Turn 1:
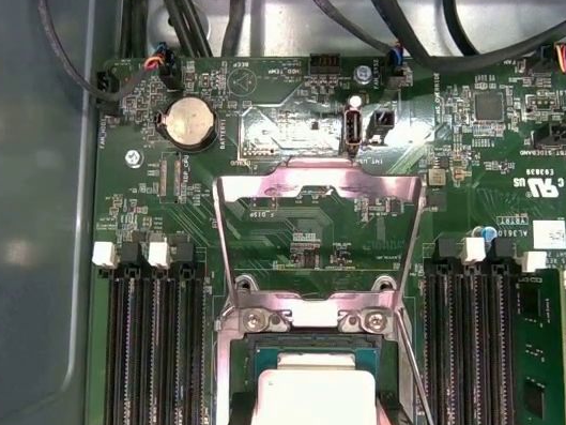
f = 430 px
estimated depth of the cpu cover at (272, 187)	123mm
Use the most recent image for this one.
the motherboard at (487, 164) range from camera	172mm
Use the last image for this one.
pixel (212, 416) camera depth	161mm
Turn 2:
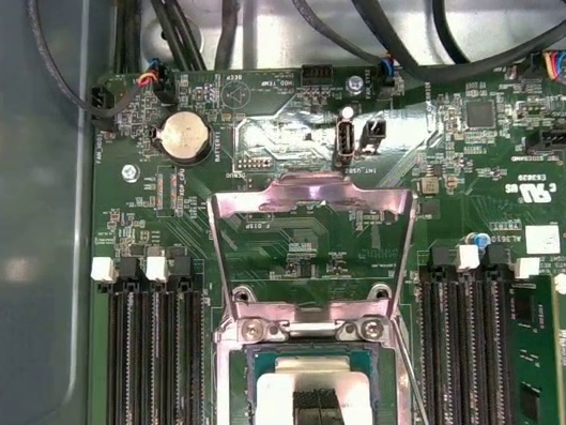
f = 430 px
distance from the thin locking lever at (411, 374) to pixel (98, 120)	160mm
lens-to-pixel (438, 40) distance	196mm
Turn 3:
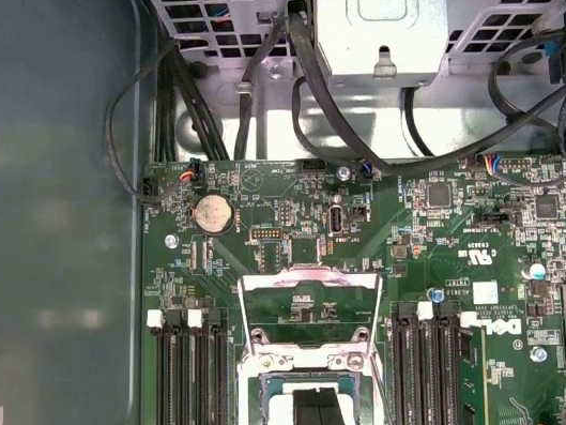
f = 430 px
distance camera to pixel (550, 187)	229mm
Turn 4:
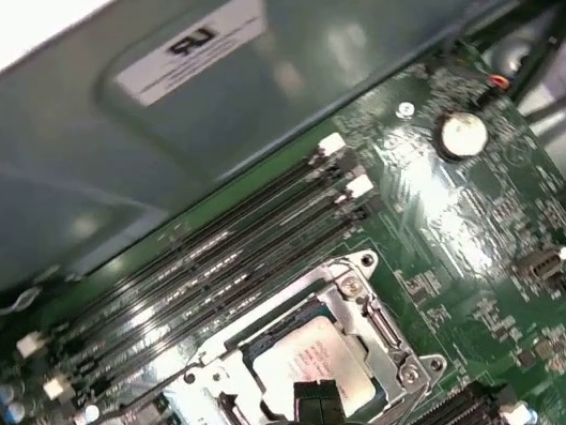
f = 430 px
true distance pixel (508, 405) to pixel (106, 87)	186mm
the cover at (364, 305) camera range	182mm
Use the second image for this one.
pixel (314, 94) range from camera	182mm
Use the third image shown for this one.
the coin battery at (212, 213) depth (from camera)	228mm
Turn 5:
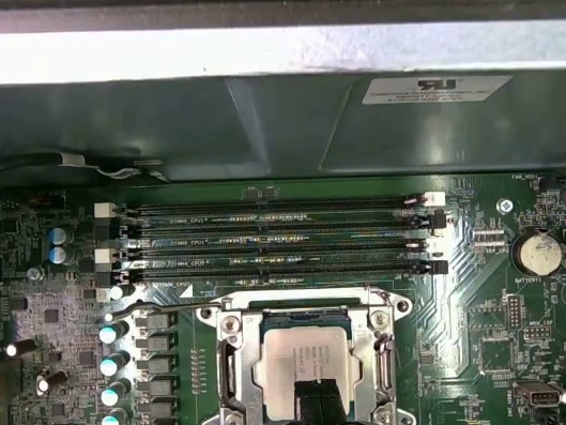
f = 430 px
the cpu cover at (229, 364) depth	197mm
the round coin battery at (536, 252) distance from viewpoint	197mm
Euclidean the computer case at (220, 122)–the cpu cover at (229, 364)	122mm
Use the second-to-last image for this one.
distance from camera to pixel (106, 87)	75mm
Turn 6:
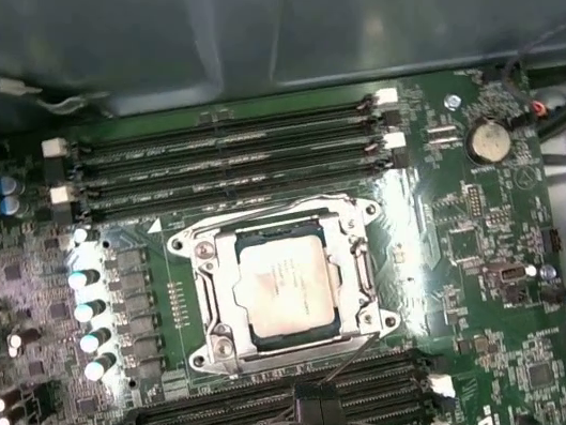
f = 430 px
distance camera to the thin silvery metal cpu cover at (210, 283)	195mm
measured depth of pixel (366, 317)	200mm
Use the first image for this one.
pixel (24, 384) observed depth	134mm
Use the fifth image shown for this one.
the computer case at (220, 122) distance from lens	123mm
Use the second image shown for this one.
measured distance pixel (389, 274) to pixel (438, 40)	111mm
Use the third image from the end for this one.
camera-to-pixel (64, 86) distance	68mm
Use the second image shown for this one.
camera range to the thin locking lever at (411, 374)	161mm
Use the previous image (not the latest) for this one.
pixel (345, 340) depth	192mm
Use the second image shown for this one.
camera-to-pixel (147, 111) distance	184mm
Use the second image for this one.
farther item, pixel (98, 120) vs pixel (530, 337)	pixel (98, 120)
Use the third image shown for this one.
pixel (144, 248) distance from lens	233mm
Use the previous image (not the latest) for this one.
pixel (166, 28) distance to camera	58mm
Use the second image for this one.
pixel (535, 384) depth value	141mm
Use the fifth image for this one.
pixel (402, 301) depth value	201mm
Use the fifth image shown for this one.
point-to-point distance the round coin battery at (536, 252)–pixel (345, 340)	100mm
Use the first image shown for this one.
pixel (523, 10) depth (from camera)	194mm
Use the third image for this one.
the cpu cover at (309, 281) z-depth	224mm
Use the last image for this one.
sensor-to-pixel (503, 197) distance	215mm
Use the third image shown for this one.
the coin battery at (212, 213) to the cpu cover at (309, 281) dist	63mm
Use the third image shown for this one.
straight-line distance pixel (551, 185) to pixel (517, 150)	29mm
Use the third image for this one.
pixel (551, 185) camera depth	229mm
